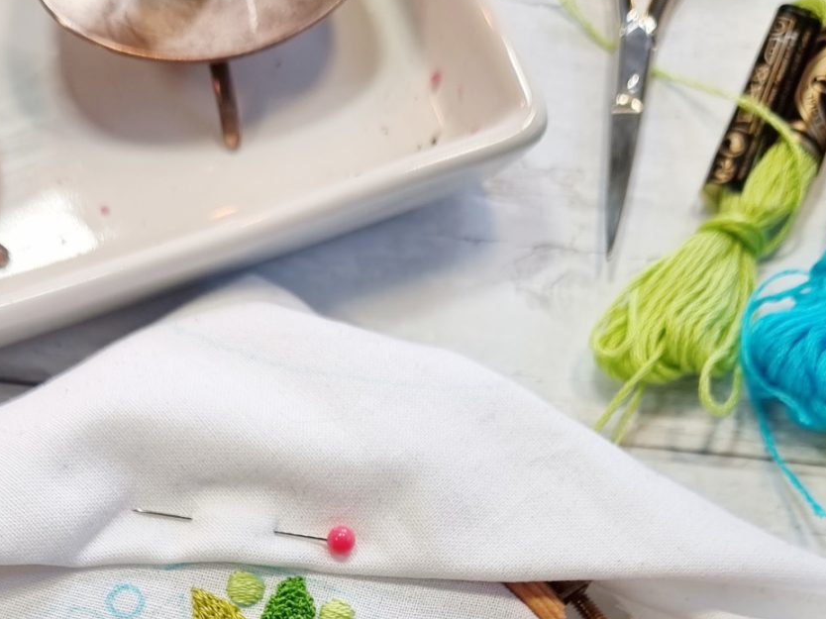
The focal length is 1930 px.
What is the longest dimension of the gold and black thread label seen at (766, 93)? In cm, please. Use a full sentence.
The real-world length of the gold and black thread label seen at (766, 93) comes to approximately 4.3 centimeters.

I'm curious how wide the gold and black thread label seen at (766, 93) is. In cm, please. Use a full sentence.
The gold and black thread label seen at (766, 93) has a width of 1.0 centimeters.

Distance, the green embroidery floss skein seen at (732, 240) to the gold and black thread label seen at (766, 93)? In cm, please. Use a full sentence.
The vector from the green embroidery floss skein seen at (732, 240) to the gold and black thread label seen at (766, 93) has a length of 3.4 centimeters.

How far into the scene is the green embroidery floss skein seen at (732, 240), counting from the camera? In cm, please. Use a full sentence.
The depth of the green embroidery floss skein seen at (732, 240) is 39.4 centimeters.

